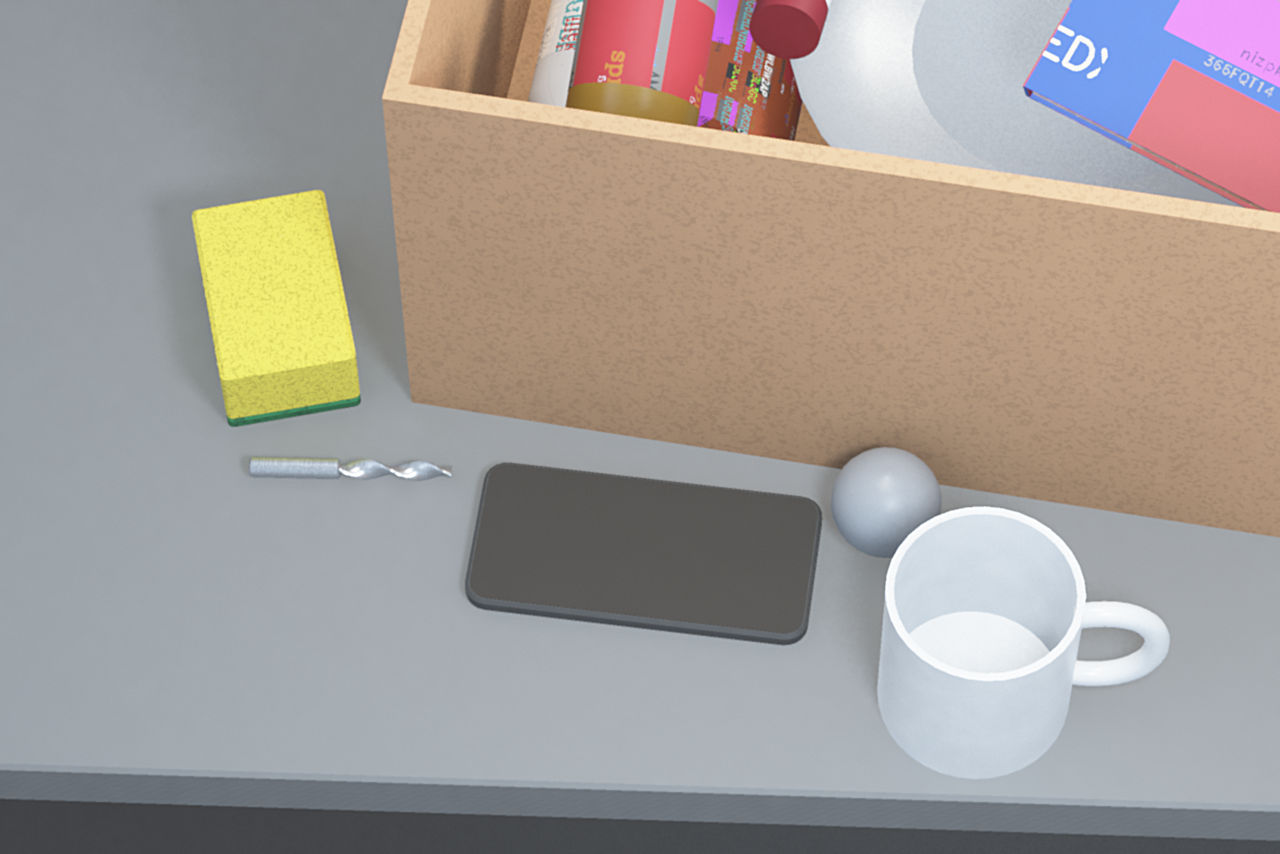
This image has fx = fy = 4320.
larger in reality the phone at <644, 553> or the sponge at <276, 308>: the phone
estimated depth of the sponge at <276, 308>: 1.83 metres
camera depth of the mug at <990, 623>: 1.79 metres
camera depth of the drill bit at <337, 468>: 1.83 metres
the sponge at <276, 308> width, estimated: 0.06 metres
